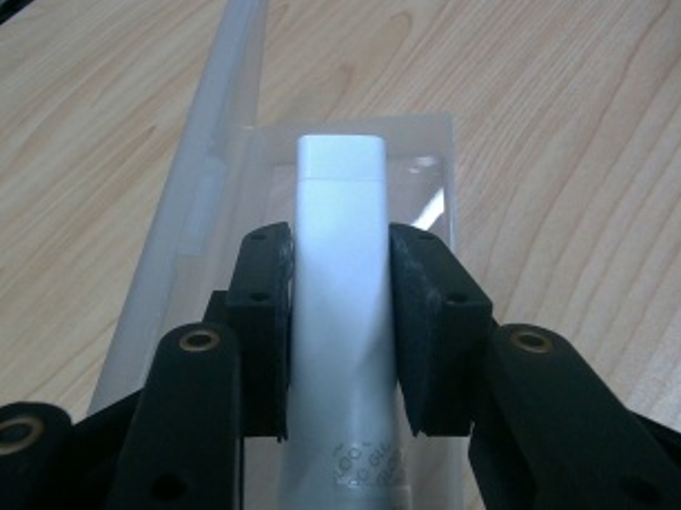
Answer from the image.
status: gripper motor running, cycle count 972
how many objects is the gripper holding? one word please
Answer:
one
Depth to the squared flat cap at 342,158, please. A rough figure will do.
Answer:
0.11 m
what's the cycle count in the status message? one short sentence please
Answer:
the cycle count is 972.
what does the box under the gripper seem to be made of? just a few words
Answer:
clear, frosted plastic
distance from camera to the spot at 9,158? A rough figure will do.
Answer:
0.23 m
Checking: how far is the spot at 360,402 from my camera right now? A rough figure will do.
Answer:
0.09 m
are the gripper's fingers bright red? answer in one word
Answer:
no
